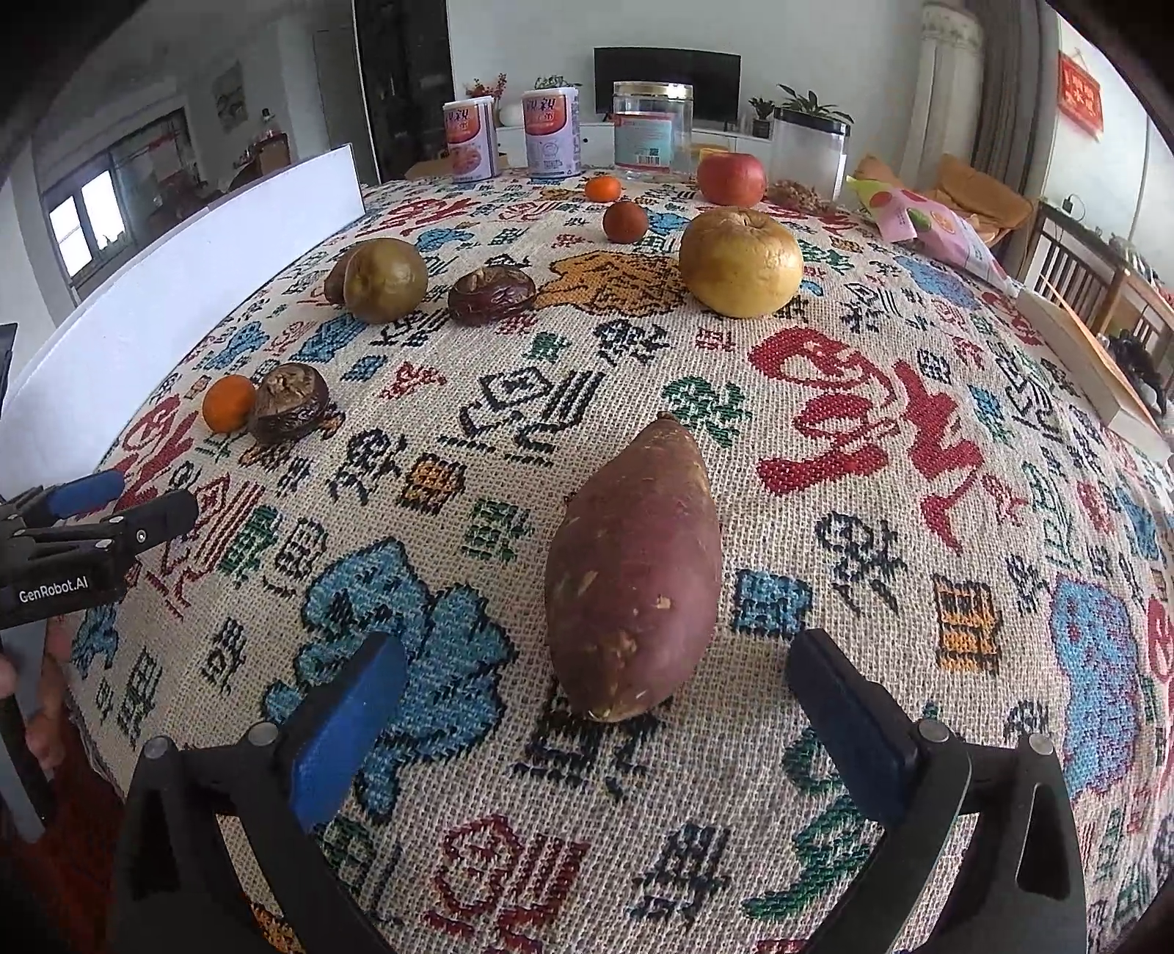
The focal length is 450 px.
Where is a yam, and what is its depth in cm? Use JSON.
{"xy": [635, 573], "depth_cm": 8.7}
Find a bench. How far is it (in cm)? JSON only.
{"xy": [918, 441], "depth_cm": 15.9}
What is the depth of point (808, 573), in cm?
12.5
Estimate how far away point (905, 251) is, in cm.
33.0
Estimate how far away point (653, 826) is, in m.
0.085
